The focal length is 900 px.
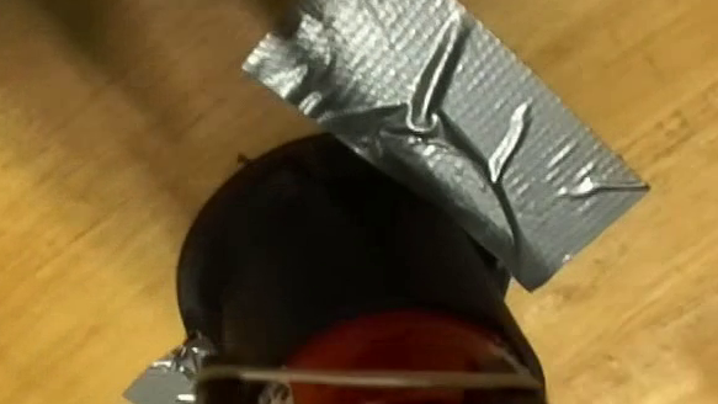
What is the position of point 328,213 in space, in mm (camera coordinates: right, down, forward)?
(-9, 3, 251)

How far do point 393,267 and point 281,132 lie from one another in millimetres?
58

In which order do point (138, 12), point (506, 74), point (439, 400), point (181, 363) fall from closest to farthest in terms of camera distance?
point (439, 400), point (138, 12), point (506, 74), point (181, 363)

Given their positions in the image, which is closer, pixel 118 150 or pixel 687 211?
pixel 118 150

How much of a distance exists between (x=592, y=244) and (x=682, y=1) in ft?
0.26

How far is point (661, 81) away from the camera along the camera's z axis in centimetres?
28.3

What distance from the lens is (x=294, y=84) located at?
25.6 centimetres

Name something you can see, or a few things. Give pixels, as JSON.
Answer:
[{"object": "rubber band", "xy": [367, 376]}]

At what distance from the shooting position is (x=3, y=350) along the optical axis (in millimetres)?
284

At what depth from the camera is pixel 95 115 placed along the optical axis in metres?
0.25

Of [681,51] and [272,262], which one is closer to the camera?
[272,262]

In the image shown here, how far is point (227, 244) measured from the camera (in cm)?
26.3

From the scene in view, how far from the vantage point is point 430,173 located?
0.909ft

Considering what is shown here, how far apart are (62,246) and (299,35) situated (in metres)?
0.10

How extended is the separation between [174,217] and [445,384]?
0.11 m

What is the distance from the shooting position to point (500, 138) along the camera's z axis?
28.0 centimetres

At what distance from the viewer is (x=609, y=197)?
0.986 feet

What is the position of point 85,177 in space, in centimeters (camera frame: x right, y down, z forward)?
(-8.0, -0.8, 25.9)
